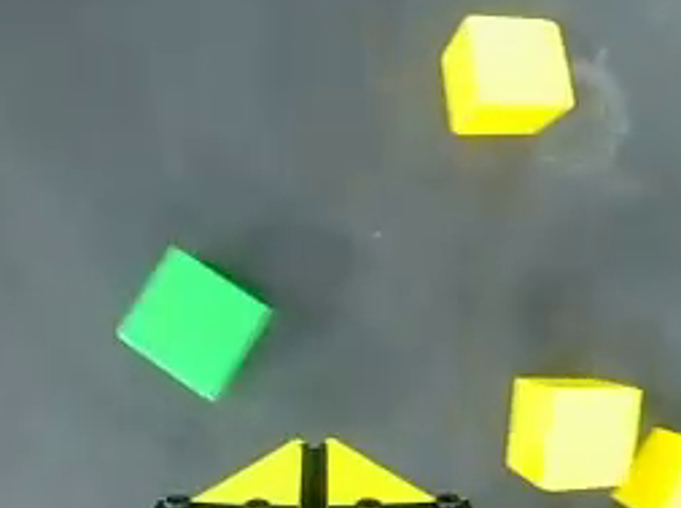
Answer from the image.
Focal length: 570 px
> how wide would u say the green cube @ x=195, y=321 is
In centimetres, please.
Close to 3.2 cm.
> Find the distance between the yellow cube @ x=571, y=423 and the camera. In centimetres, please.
The yellow cube @ x=571, y=423 sits about 14.5 cm away.
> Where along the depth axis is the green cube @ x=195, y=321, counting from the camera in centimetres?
Estimated at 14.4 cm.
